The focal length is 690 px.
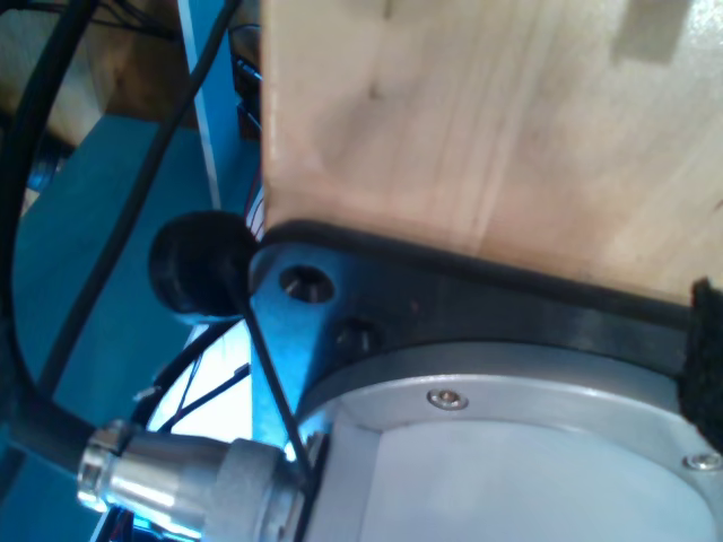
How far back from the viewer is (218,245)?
14.4 centimetres

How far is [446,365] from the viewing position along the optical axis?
13.7 centimetres

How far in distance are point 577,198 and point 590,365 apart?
1.39 inches

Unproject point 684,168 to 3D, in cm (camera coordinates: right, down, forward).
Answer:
(5.0, -1.6, 10.7)

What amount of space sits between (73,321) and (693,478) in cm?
17.4

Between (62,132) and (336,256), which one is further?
(62,132)

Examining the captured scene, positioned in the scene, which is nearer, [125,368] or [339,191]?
[339,191]

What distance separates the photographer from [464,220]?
12.4 cm

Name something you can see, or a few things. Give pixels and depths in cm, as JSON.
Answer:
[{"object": "wooden panel", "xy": [486, 114], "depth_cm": 10.7}, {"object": "metal connector", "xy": [180, 479], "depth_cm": 14.6}]

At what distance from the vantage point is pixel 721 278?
12.2 centimetres

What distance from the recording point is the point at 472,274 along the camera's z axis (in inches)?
5.05

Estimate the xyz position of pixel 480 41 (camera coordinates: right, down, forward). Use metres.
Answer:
(0.017, -0.033, 0.099)

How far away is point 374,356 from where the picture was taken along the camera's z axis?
5.89 inches

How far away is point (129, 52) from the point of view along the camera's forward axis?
1.058 meters

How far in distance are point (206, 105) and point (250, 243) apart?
2.809 ft

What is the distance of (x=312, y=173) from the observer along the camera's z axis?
0.123m

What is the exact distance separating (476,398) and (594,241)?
39 mm

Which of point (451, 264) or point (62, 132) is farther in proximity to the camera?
point (62, 132)
